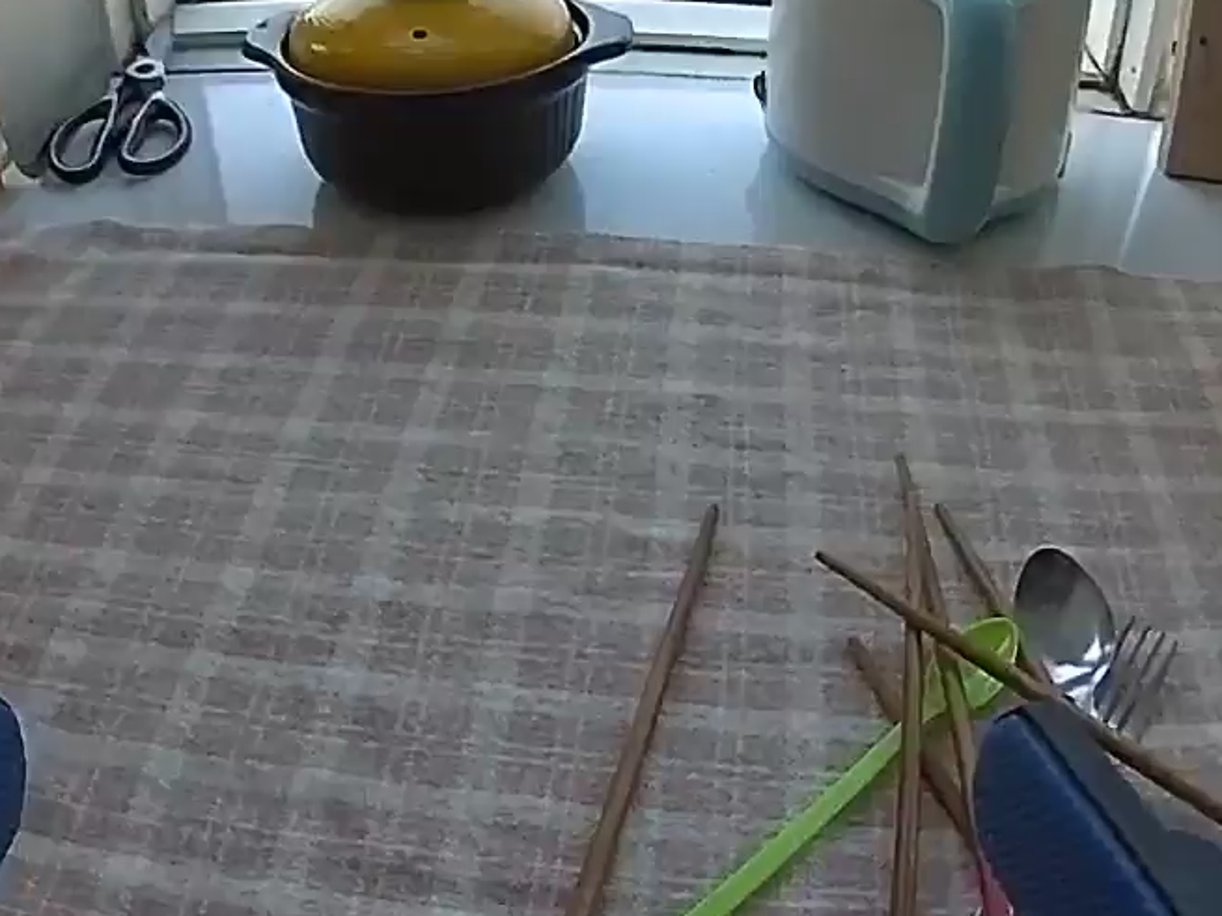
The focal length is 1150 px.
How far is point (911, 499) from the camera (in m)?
0.397
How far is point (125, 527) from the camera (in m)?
0.412
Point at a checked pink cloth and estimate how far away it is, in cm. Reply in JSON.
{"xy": [312, 540], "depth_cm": 40.6}
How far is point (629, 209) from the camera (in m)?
0.574
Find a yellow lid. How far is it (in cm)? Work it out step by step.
Location: (437, 19)
Endpoints: (306, 9), (568, 9)
Apparent span = 568 - 306 = 262 px
Real span ≈ 13.3 cm
Depth = focal length · real span / apparent span = 1150 · 13.3 / 262 = 58.4 cm
